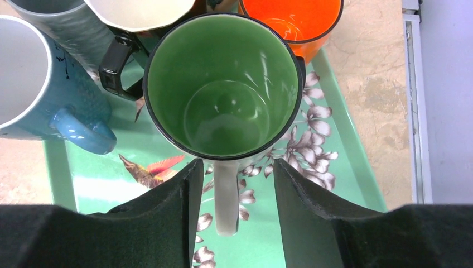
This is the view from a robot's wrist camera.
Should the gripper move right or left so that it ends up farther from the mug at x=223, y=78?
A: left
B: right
B
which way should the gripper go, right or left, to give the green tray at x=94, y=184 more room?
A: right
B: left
A
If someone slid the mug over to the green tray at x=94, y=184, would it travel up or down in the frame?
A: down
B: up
A
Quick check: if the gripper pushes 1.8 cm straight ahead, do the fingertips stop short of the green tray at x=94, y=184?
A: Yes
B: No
A
